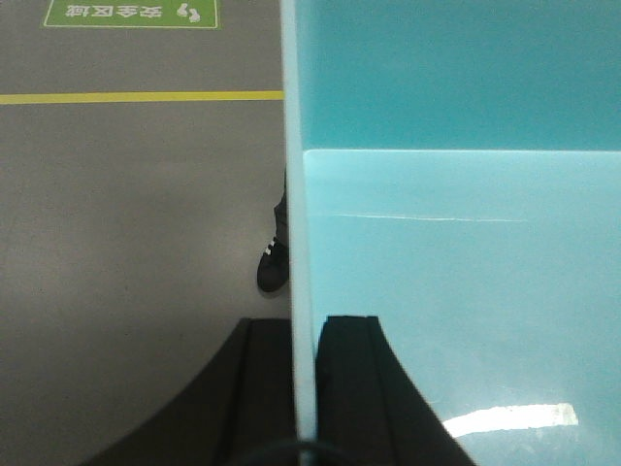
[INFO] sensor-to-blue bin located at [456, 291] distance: 0.7 feet
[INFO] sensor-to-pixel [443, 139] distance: 0.8 feet
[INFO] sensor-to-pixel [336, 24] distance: 0.7 feet
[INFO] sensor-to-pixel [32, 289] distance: 4.2 feet
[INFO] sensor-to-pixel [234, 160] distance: 5.3 feet
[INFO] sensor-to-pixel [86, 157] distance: 5.2 feet
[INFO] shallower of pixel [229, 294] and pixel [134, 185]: pixel [229, 294]
